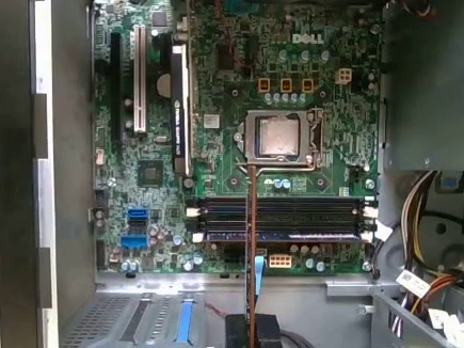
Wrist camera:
Q1. Right or left: which way would the green motherboard @ (302, 63) need to move to be horizontally centred in the frame?
A1. left

Q2. in the picture, is the green motherboard @ (302, 63) down or up relative to the CPU socket?
A2. up

Q3. So the gripper opens to 7.7 centimeters. Is the CPU socket too wide for it? Answer yes or no.
A3. no

